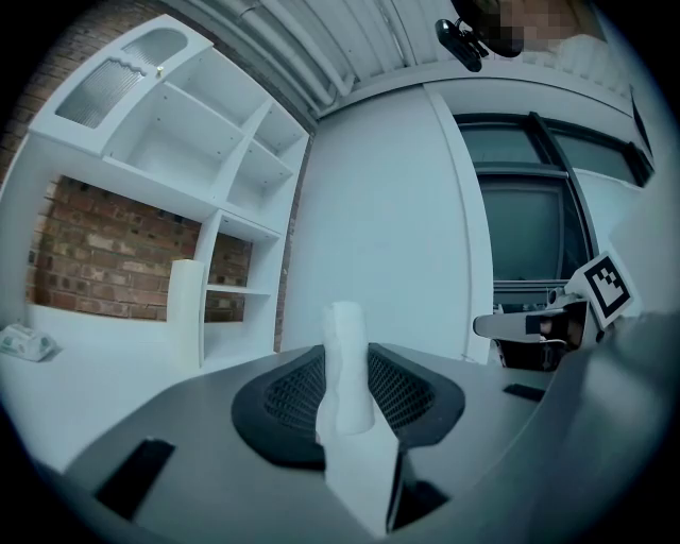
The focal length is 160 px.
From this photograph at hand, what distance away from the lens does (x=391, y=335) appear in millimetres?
669

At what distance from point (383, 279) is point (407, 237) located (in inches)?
9.08

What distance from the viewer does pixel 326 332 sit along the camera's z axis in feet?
0.361

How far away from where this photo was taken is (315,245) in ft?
3.163

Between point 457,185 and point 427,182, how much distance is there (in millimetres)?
148

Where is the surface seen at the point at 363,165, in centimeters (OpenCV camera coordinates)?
(14.5, -66.5, 89.8)

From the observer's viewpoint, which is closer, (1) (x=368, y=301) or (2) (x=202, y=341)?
(2) (x=202, y=341)

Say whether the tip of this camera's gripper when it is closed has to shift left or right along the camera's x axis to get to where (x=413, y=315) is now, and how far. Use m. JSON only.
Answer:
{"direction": "right", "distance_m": 0.305}

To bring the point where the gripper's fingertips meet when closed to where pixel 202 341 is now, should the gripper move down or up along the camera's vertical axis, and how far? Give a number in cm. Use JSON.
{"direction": "down", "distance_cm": 15.7}

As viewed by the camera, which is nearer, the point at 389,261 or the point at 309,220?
the point at 389,261

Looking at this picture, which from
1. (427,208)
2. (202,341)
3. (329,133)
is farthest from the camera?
(329,133)

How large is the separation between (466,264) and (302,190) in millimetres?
1146

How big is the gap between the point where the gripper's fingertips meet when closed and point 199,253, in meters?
0.637

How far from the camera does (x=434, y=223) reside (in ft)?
2.158

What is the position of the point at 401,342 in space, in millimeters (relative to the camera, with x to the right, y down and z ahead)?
(263, 315, 642)

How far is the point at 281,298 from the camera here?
0.984 meters

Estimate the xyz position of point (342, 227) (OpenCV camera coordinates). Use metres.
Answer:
(0.010, -0.243, 0.891)

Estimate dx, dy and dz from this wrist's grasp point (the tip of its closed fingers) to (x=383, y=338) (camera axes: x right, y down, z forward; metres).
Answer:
(0.183, 0.255, 0.574)

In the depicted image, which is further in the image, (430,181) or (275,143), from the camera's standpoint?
(275,143)

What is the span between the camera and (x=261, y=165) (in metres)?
0.613

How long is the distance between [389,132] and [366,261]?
907mm

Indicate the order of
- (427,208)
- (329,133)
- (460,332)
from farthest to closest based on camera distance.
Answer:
(329,133) → (427,208) → (460,332)

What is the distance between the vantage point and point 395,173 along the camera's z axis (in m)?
0.786

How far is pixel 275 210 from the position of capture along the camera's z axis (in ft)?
2.289

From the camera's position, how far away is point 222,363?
1.308 feet

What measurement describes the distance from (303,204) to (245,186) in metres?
0.456

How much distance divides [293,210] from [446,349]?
3.922 ft
